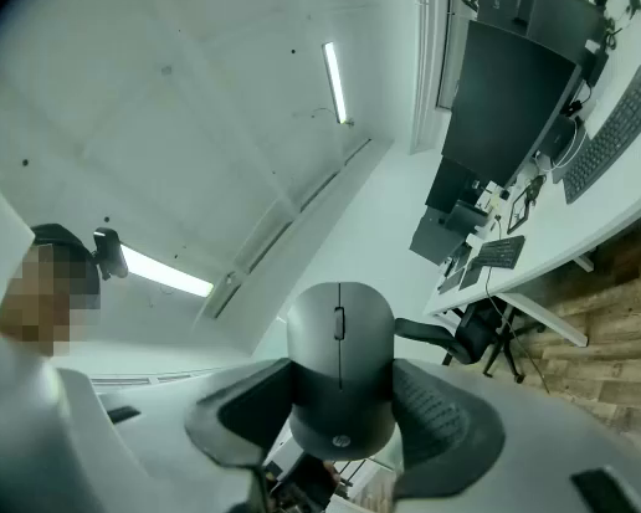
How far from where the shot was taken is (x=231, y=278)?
86.22 inches

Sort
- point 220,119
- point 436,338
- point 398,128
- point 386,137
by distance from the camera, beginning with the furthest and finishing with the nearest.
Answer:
point 386,137 → point 398,128 → point 220,119 → point 436,338

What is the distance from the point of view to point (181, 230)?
217.6 centimetres

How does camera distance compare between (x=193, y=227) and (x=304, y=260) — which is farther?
(x=304, y=260)

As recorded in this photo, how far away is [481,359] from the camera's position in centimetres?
125.1

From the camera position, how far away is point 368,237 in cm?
284.3

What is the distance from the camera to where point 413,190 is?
116.26 inches

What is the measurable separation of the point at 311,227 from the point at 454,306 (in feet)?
8.75

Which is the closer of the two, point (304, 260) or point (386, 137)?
point (304, 260)

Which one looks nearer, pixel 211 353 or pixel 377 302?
pixel 377 302

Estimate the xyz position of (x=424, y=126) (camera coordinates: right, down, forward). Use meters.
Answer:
(1.967, -2.622, 2.956)

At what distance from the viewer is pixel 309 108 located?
8.709 feet

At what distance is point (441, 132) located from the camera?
2.87m

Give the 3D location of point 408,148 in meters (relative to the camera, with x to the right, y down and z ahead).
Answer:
(1.762, -2.282, 3.352)

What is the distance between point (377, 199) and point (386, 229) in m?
0.66

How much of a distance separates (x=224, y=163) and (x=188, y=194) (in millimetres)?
587

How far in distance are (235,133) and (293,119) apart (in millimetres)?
1065

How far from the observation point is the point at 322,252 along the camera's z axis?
118.41 inches

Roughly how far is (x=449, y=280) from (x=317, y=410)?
1.60m

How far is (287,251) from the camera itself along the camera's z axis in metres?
3.27

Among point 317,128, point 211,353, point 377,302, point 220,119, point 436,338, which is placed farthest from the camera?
point 317,128

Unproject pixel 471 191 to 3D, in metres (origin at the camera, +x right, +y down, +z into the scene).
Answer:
(1.072, -0.484, 1.067)

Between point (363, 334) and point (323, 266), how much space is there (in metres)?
2.79
